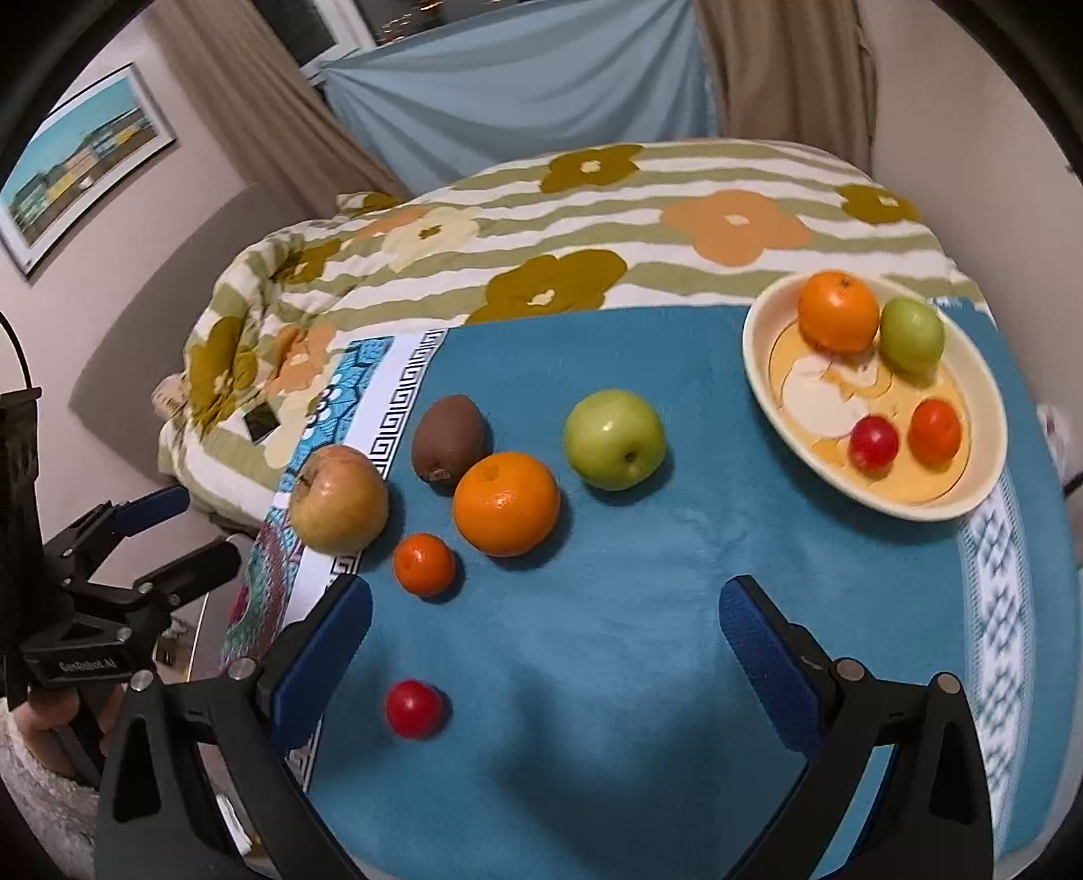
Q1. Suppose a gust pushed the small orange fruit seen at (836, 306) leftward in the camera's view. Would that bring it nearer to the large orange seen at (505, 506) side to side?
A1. yes

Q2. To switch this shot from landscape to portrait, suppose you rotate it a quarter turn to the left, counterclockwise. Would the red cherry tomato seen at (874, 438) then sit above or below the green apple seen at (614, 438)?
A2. above

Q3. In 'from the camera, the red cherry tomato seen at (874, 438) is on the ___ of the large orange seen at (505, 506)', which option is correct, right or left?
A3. right

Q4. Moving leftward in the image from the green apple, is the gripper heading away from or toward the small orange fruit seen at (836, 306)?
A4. away from

